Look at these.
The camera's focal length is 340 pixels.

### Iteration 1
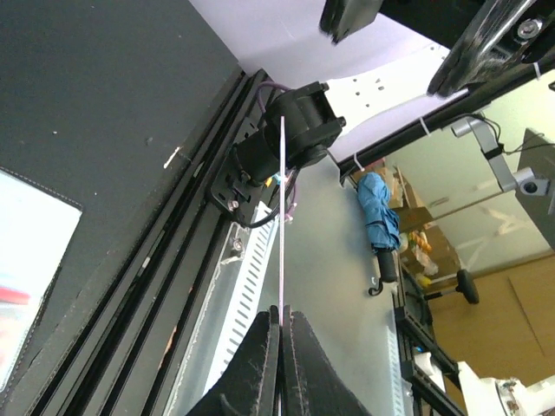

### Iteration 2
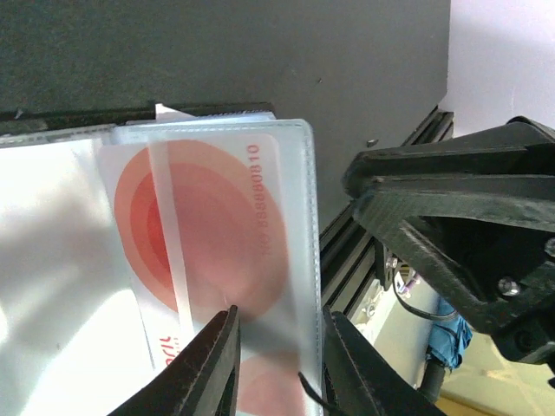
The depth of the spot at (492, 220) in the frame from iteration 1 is 341.2 centimetres.
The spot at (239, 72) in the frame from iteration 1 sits 63.6 centimetres from the camera.
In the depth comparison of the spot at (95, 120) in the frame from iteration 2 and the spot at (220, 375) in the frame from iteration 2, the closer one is the spot at (220, 375) in the frame from iteration 2.
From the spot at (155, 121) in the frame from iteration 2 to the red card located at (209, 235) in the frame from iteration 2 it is 4.5 centimetres.
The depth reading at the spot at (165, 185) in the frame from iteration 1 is 36.3 centimetres.
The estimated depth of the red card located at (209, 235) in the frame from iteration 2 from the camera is 8.7 centimetres.
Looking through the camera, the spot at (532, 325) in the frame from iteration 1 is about 297.5 centimetres away.
